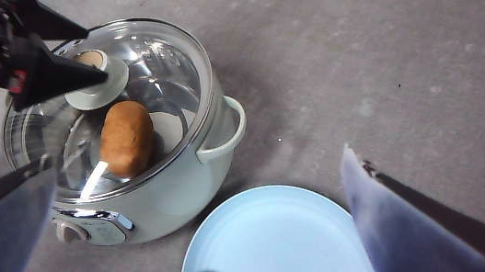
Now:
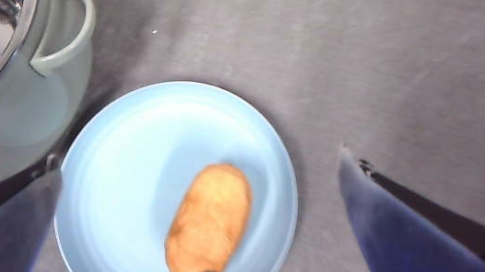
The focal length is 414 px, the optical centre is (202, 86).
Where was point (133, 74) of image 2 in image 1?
[258, 174]
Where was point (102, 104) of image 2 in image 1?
[230, 192]
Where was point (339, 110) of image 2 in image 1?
hidden
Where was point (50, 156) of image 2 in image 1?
[186, 226]
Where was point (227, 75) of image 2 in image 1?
[339, 188]
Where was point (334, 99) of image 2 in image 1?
hidden
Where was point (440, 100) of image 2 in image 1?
out of view
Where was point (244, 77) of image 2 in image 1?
hidden
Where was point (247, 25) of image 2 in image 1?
[361, 147]
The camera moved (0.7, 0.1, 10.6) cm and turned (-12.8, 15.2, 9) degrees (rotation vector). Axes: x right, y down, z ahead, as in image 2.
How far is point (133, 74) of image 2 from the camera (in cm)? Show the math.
Match in image 1: (258, 174)
Lens distortion: small
Without the rotation = (258, 174) rotated by (12.8, -15.2, -9) degrees = (153, 79)
Disparity in x = 153 - 133 = 20 px
Pixels from centre = 153 - 202 = -49 px
Depth = (focal length × move right - pixels from centre × move ahead) / disparity = (414 × 0.7 - (-49) × 10.6) / 20 = (289.8 - (-519.4)) / 20 = 809.2 / 20 = 40.5 cm
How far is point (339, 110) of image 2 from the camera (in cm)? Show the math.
Match in image 1: hidden, so can't triangulate
Depth ≈ 38.5 cm
